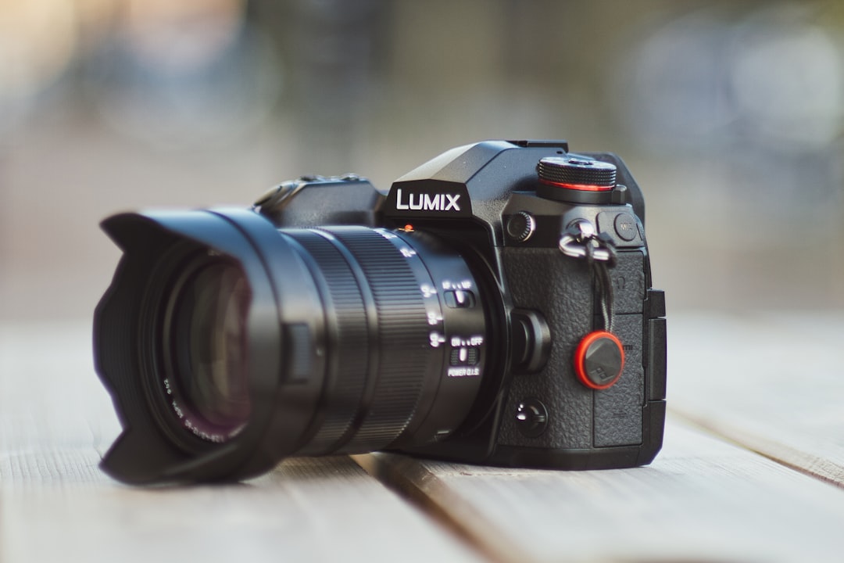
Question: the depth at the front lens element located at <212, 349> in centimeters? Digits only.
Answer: 56.1

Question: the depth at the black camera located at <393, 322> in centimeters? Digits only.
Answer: 55.6

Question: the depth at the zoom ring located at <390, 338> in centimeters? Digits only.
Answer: 55.5

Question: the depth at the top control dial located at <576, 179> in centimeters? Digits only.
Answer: 58.5

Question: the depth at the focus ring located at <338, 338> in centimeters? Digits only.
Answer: 53.8

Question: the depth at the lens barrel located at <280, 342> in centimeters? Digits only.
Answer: 51.5

